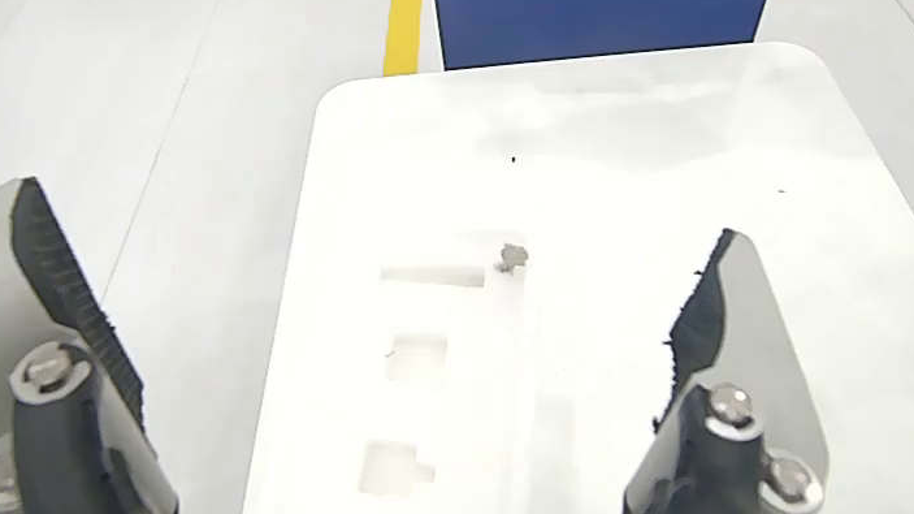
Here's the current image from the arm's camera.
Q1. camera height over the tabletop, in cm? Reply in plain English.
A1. The camera is 50.7 cm above the tabletop.

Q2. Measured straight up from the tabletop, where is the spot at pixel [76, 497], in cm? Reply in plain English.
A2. The spot at pixel [76, 497] is 43.8 cm above the tabletop.

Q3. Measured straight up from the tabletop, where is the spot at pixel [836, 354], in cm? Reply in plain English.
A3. Relative to the tabletop, the height of the spot at pixel [836, 354] is 0.0 cm.

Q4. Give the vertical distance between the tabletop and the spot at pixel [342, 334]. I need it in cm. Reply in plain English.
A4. Measured up from the tabletop, the spot at pixel [342, 334] is at 2.7 cm.

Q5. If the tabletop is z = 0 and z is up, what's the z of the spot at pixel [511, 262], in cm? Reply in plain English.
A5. Measured up from the tabletop, the spot at pixel [511, 262] is at 3.7 cm.

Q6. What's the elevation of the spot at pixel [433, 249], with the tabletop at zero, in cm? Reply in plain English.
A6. Measured up from the tabletop, the spot at pixel [433, 249] is at 3.0 cm.

